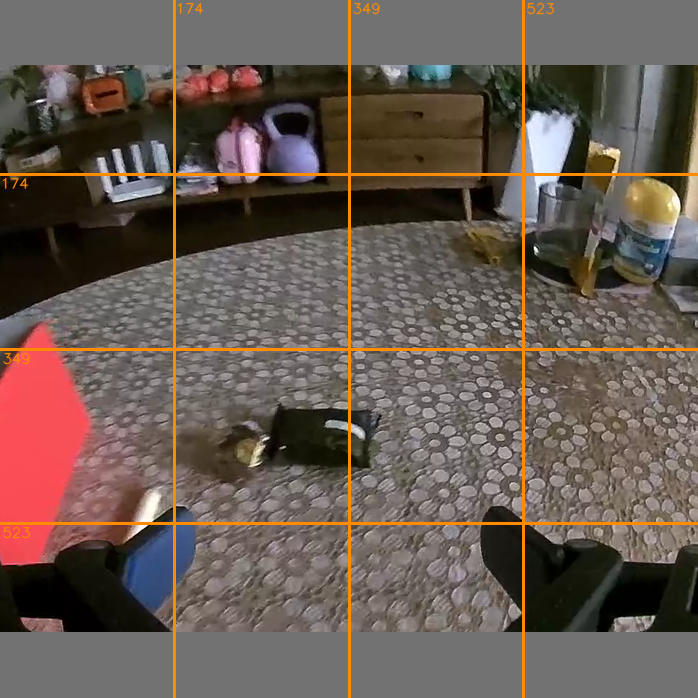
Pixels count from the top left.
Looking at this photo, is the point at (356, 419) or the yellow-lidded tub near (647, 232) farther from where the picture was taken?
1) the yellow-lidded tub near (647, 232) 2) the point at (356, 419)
1)
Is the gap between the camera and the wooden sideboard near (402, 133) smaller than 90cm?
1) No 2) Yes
1)
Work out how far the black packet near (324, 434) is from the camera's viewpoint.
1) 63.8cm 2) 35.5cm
2)
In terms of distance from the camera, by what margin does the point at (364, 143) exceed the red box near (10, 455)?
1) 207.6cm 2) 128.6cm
2)
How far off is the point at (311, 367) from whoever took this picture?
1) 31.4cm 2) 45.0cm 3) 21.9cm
2)
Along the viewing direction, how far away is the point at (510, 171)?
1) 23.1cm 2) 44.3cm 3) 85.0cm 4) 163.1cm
4)
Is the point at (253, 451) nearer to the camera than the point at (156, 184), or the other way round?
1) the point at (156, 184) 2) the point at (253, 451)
2)
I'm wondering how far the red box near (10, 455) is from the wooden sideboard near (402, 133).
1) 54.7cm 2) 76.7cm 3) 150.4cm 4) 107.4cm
3)
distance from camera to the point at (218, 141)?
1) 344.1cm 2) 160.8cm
2)
